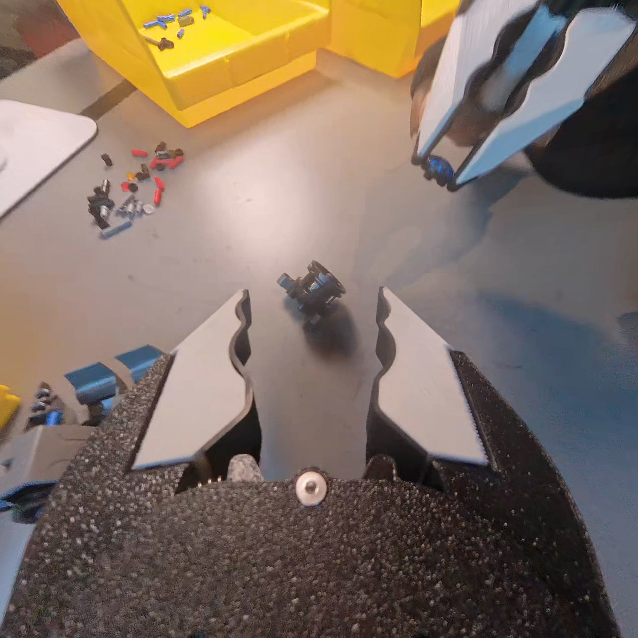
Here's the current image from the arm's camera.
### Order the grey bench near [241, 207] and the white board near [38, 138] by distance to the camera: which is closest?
It's the grey bench.

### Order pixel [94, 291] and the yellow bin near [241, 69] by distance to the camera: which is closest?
It's pixel [94, 291].

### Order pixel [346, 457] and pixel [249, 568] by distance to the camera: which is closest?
It's pixel [249, 568].

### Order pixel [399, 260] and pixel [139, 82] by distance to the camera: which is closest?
It's pixel [399, 260].

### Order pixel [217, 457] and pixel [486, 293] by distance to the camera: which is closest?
It's pixel [217, 457].

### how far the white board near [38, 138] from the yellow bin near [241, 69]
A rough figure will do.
It comes to 23 centimeters.

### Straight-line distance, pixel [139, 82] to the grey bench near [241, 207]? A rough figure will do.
Just about 22 centimeters.

